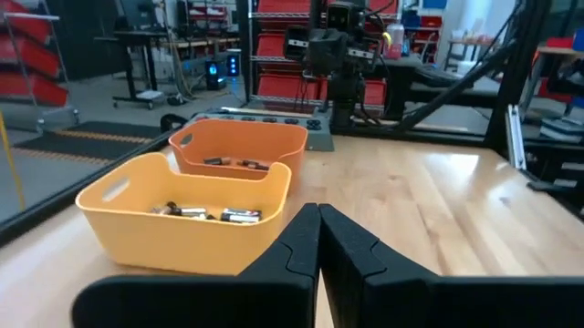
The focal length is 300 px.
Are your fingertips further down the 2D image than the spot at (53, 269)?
No
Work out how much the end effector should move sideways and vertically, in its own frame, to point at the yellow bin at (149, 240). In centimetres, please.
14.9 centimetres left, 10.5 centimetres down
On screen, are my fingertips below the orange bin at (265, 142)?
Yes
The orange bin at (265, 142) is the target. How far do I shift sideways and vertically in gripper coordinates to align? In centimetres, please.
6.6 centimetres left, 8.8 centimetres down
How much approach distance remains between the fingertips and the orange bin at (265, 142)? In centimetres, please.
About 43.0 centimetres
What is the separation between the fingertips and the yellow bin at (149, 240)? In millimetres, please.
About 231 millimetres
